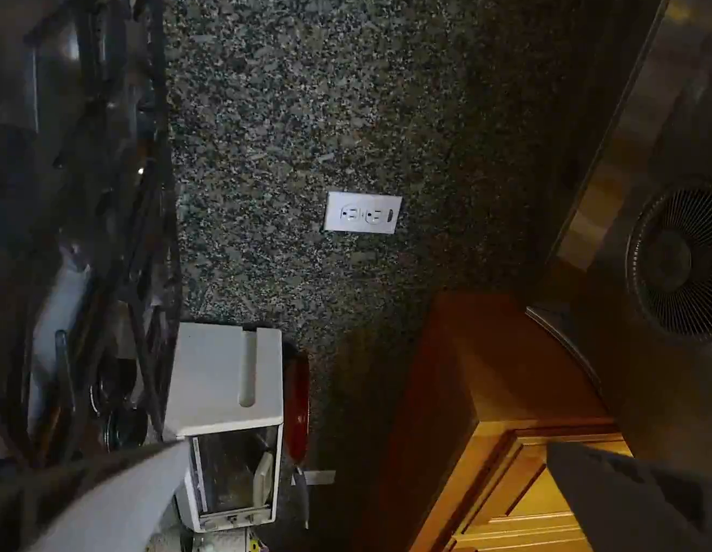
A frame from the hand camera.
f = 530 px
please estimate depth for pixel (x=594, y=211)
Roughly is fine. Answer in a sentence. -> The depth is 30 inches.
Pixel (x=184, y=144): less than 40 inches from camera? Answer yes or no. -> yes
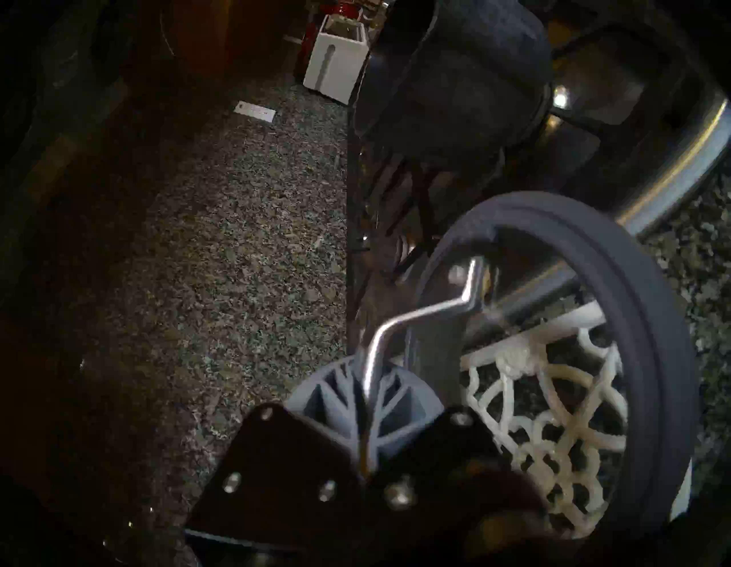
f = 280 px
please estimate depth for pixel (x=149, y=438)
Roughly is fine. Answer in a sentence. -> The depth is 12 inches.
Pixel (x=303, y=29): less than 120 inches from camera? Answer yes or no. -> yes
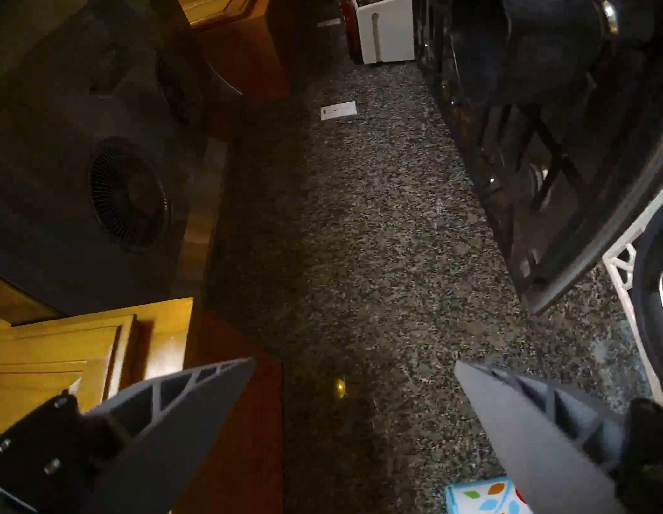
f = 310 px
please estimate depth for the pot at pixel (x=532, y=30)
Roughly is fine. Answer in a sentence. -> The depth is 8 inches.
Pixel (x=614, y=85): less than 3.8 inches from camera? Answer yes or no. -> no
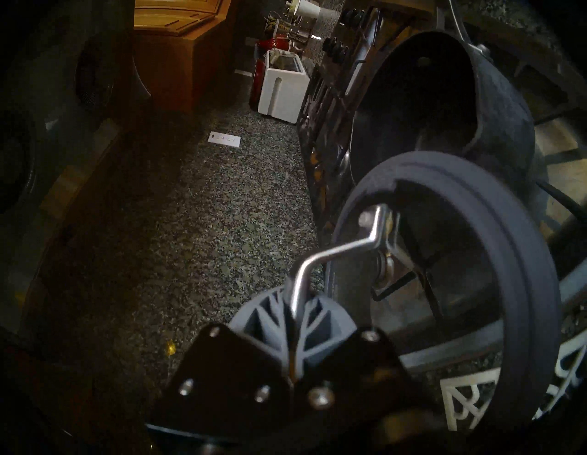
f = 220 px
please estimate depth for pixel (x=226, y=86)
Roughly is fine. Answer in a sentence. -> The depth is 43 inches.
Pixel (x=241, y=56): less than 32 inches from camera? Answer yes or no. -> no
